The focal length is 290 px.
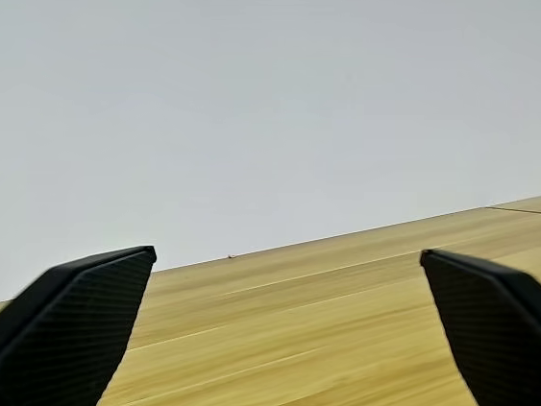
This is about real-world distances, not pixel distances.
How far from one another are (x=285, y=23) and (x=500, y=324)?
0.78 meters

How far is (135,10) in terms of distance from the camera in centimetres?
63.1

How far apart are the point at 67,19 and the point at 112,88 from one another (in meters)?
0.14

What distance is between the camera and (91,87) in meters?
0.64

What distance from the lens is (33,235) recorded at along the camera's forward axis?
651mm

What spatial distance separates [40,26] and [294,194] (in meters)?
0.63

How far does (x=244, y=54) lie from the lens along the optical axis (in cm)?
69.7

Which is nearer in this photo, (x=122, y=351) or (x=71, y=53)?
(x=122, y=351)

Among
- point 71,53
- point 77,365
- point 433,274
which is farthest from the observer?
point 71,53

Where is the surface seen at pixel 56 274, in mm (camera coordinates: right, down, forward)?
(-46, 15, 63)

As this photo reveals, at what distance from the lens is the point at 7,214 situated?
0.63 metres

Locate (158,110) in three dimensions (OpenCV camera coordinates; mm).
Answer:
(-250, -204, 673)

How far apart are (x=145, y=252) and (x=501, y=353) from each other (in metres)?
0.09

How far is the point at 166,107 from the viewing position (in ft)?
2.22

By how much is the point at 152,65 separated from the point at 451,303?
2.385 ft

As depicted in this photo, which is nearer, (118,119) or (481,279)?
(481,279)

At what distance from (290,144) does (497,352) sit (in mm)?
722

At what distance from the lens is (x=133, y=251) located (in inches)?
3.38

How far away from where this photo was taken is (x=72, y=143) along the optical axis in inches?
25.43

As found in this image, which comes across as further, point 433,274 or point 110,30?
point 110,30

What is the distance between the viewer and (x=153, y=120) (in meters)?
0.68

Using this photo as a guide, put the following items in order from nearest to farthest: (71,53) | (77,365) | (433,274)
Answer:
(77,365) → (433,274) → (71,53)

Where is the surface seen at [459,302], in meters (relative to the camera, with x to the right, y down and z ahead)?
(0.049, 0.026, 0.072)
